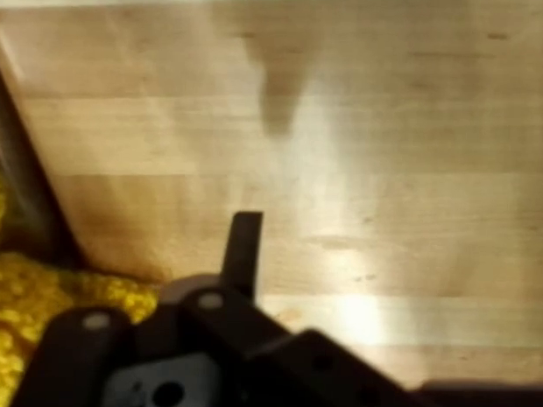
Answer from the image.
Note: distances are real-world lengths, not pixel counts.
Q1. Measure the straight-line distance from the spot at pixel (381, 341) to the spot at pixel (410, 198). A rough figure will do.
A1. 7 cm

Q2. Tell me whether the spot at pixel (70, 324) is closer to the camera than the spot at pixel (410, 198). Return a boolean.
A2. true

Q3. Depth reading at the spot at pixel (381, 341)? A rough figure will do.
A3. 23 cm

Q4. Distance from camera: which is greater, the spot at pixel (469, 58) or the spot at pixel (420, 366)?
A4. the spot at pixel (420, 366)

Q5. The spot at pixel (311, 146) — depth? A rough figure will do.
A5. 17 cm

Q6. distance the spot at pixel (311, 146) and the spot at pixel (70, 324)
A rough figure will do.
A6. 8 cm

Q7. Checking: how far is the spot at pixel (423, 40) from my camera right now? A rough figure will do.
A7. 15 cm

